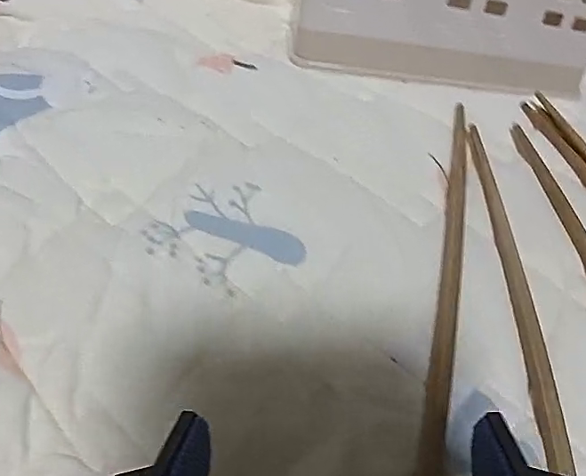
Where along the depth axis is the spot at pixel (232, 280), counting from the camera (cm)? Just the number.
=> 18.6
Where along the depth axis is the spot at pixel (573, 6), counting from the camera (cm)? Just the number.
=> 27.3
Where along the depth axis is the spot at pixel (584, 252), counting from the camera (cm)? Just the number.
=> 20.8
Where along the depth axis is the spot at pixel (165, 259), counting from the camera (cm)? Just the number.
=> 19.0
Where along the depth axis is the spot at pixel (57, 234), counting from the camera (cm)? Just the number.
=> 19.4
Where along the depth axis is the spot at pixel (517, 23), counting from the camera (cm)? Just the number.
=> 28.0
